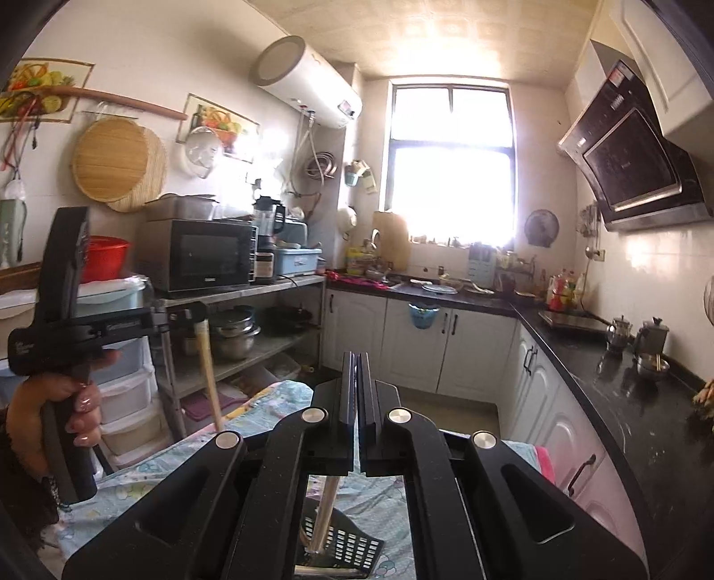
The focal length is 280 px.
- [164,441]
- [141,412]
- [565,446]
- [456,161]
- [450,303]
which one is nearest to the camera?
[565,446]

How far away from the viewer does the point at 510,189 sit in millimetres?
1854

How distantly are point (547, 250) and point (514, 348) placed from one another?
900mm

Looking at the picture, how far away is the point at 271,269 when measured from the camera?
4.352 feet

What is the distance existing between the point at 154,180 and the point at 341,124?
1462 mm

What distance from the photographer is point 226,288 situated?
1089mm

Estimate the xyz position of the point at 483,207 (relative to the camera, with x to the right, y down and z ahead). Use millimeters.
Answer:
(1046, -700, 1962)

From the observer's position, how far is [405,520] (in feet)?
1.135

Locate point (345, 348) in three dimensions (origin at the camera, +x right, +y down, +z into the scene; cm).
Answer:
(-6.1, 37.7, 186.8)

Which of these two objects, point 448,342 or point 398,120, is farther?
point 398,120

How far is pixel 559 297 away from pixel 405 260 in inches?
47.85

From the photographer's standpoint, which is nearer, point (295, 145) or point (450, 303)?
point (450, 303)

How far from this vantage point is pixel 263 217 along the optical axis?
1297 mm

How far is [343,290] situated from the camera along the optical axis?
181.8cm

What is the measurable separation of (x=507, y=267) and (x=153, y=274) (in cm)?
213.1

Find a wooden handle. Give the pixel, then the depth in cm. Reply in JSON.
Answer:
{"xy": [328, 500], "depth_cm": 23.6}

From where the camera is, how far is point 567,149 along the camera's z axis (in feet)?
3.366

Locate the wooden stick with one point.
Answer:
(210,379)

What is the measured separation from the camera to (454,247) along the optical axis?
2037mm
